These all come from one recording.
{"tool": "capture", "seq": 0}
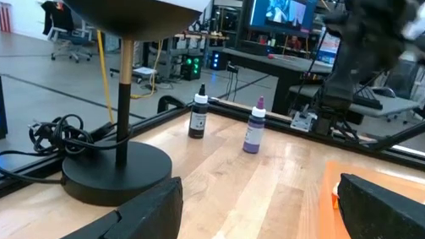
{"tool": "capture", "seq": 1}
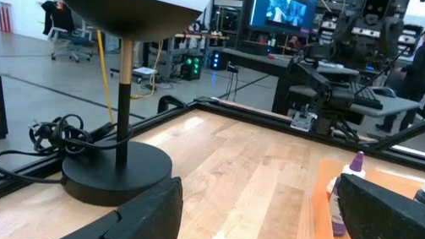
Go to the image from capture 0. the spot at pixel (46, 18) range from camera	4.72 m
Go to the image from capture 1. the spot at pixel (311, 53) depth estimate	0.78 m
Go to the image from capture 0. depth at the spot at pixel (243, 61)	1.28 m
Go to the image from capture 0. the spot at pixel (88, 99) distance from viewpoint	3.00 m
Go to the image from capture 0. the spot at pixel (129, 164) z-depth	0.41 m
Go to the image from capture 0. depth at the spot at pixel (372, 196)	0.08 m
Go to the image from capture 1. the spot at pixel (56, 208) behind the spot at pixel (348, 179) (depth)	0.25 m
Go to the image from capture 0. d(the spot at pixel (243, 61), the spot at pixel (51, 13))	4.54 m
